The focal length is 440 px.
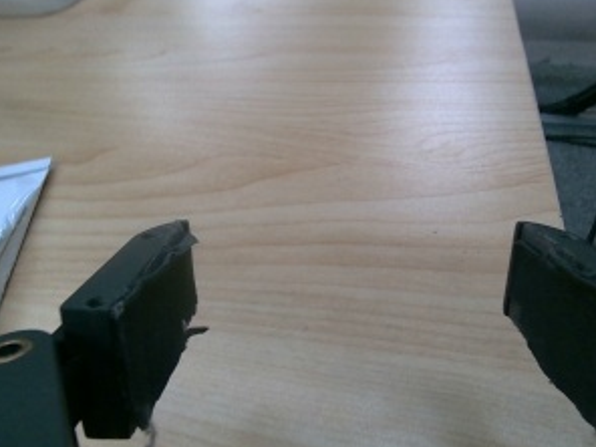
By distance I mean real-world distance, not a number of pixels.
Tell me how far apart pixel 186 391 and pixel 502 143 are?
0.521ft

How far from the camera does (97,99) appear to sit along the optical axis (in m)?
0.25

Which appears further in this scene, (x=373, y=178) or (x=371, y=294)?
(x=373, y=178)

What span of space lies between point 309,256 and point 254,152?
0.07 m

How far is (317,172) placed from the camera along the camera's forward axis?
188 millimetres

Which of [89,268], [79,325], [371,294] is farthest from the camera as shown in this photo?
[89,268]

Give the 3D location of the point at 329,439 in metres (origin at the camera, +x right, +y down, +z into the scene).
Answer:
(0.008, 0.057, 0.115)

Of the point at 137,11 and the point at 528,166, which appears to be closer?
the point at 528,166

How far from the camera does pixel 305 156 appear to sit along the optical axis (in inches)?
7.69

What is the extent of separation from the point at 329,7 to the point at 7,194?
9.14 inches

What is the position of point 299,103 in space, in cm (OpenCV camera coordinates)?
(0.1, -6.1, 22.4)

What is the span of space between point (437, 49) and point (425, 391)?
201 mm

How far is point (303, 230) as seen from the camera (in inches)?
6.54

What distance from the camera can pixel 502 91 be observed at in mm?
214

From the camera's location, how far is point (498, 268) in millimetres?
145

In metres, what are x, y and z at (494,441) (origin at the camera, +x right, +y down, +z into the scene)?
(0.050, 0.056, 0.110)

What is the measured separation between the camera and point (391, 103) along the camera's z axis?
0.709ft

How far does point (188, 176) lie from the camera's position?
194 millimetres

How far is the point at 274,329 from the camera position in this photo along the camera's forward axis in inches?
5.46

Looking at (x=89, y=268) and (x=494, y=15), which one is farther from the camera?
(x=494, y=15)

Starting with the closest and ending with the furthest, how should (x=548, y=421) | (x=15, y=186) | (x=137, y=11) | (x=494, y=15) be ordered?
1. (x=548, y=421)
2. (x=15, y=186)
3. (x=494, y=15)
4. (x=137, y=11)

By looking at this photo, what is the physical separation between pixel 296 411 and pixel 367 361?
0.03 m
